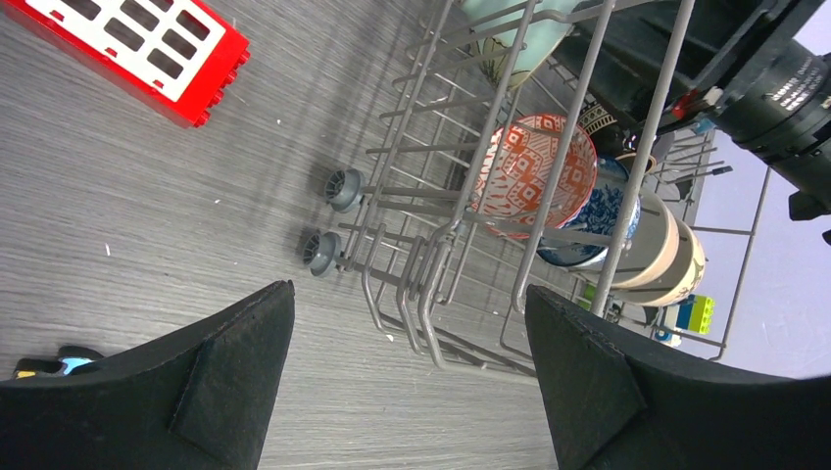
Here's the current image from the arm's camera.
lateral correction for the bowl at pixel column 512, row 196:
Right 0.097 metres
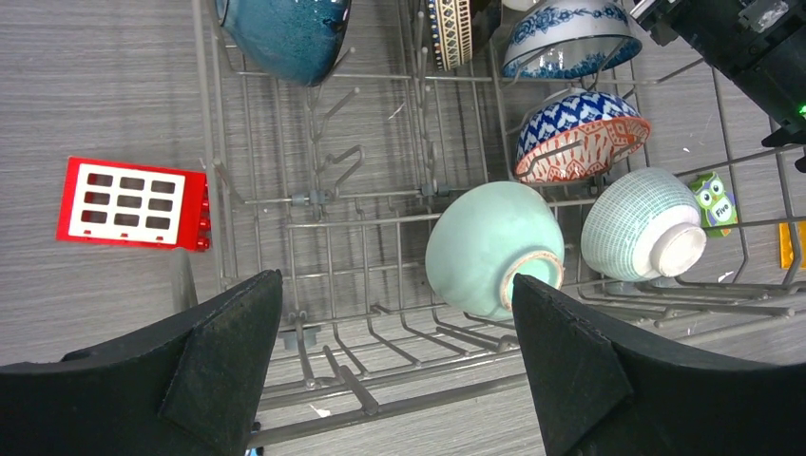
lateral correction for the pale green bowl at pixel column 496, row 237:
Right 0.071 metres
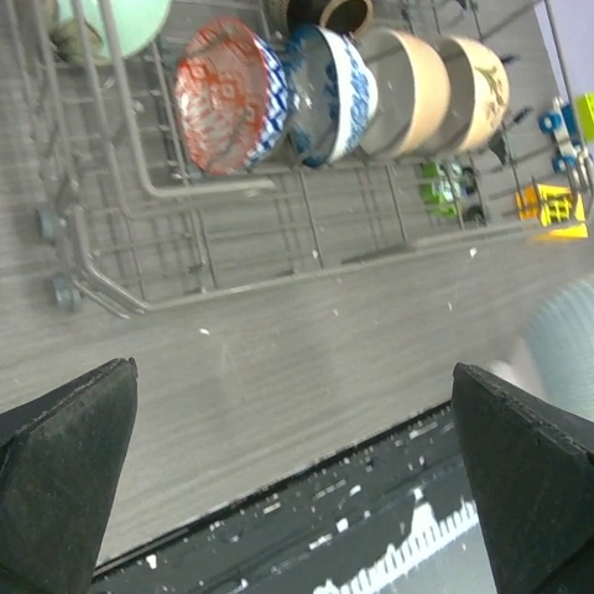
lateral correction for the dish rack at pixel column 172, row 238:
Left 0.109 metres
